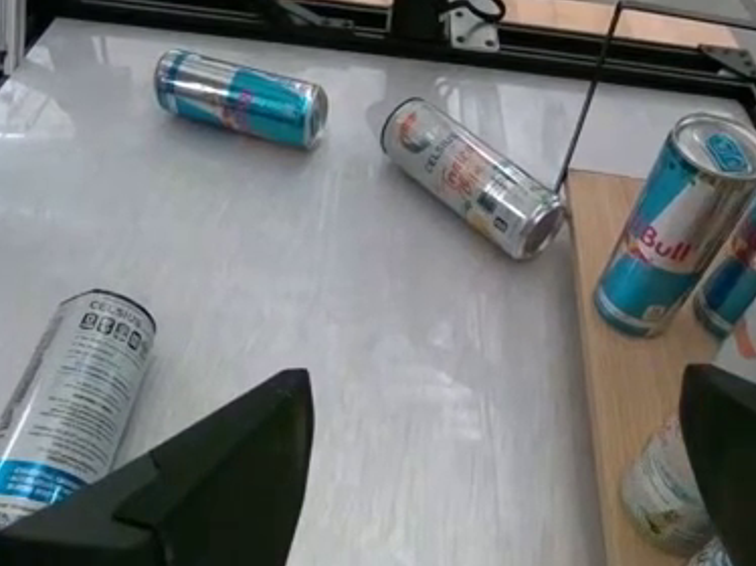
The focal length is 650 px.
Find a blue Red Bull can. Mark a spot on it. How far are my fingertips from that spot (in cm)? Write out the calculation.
Where the fingertips would meet: pixel (496, 407), depth ≈ 10.9 cm
Blue Red Bull can: pixel (712, 166), depth ≈ 31.7 cm
Ahead = object depth - fingertip depth = 31.7 - 10.9 = 20.8 cm
Right of the fingertips ≈ 12.6 cm
Down from the fingertips ≈ -8.2 cm
Straight-line distance = sqrt(ahead^2 + right^2 + down^2) = sqrt(20.8^2 + 12.6^2 + (-8.2)^2) = 25.7 cm
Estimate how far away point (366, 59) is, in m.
0.675
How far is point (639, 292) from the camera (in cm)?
38.3
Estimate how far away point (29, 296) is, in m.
0.428
